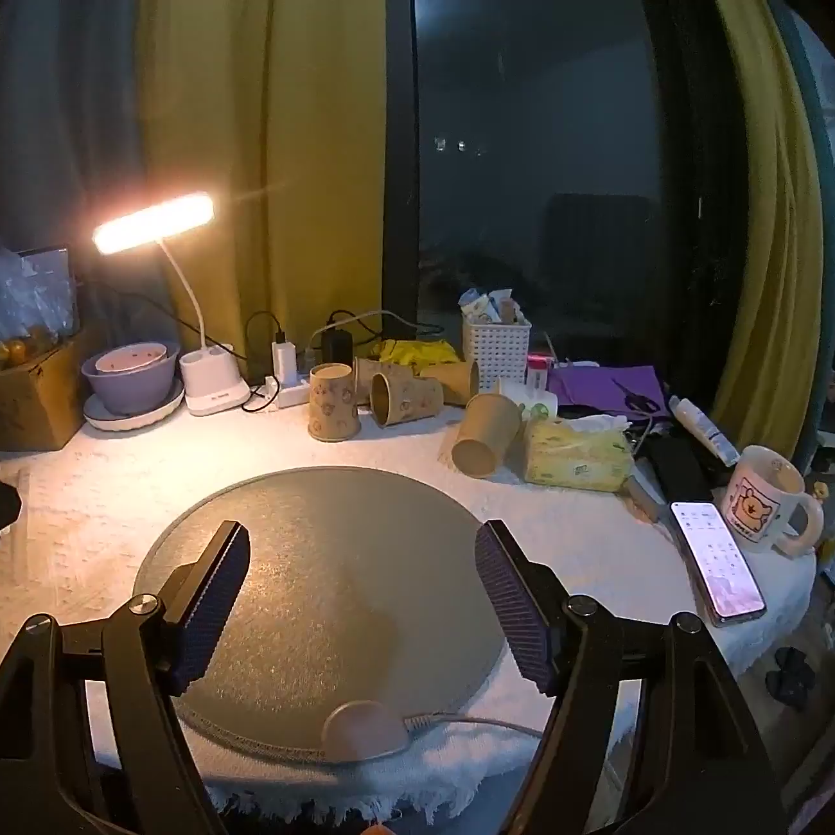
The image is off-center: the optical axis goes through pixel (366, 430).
1. Roughly where is the tan paper cup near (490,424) relative to the camera, in cm? Use x right, y forward, z up for the axes and give x, y, z.
(13.7, 41.2, -0.5)
2. I need the 3D location of the desk lamp in the camera's coordinate frame (x right, y forward, z up). What is it in cm?
(-23.5, 59.8, 5.3)
